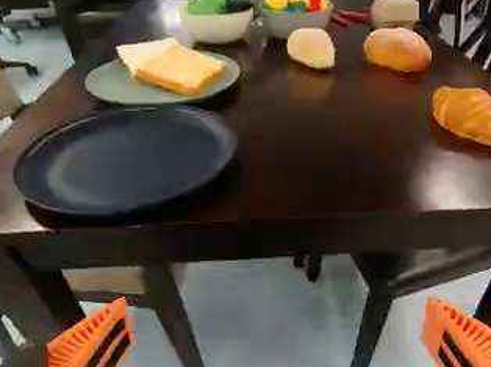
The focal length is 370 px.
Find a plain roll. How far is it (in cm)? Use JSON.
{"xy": [397, 50], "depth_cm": 66.1}
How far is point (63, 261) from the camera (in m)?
0.383
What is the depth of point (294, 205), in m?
0.381
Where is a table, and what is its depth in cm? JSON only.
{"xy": [388, 183], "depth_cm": 41.1}
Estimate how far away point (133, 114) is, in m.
0.517
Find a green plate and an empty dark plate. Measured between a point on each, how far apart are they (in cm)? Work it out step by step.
Green plate: pixel (114, 81), depth ≈ 60.3 cm
Empty dark plate: pixel (124, 158), depth ≈ 44.0 cm
Offset in the image plane ≈ 17.9 cm
Depth offset = 60.3 - 44.0 = 16.3 cm
Total distance = √(offset in the image plane² + depth offset²) = √(17.9² + 16.3²) = 24.2 cm
